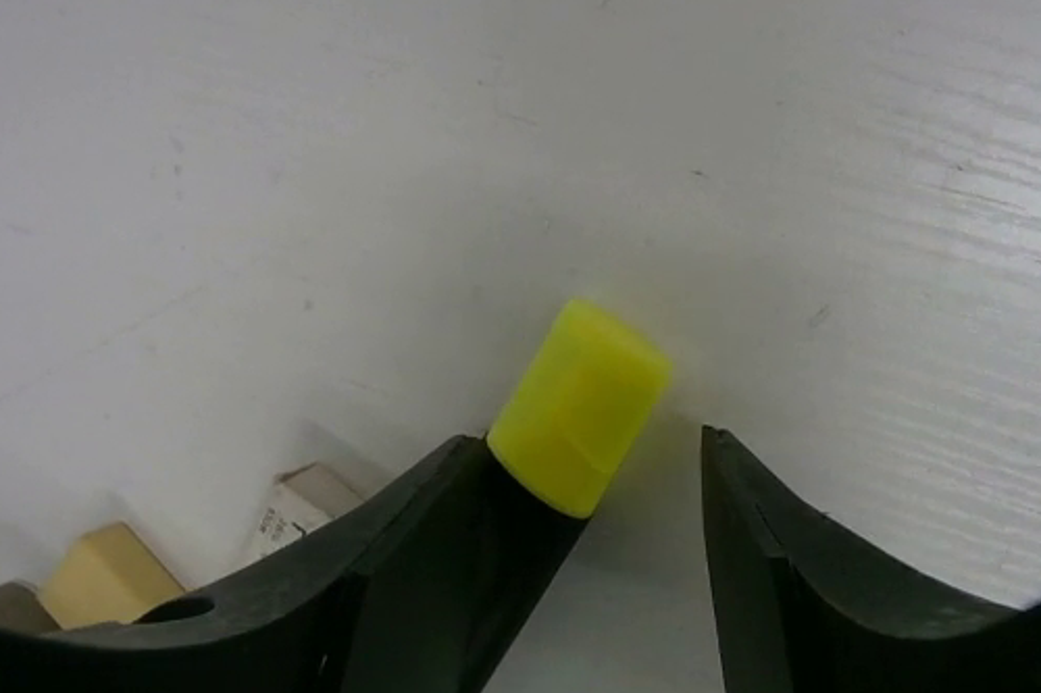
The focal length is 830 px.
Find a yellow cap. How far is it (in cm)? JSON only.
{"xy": [592, 383], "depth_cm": 14.7}
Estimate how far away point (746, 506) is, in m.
0.104
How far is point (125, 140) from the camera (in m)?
0.185
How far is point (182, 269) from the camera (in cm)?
18.4
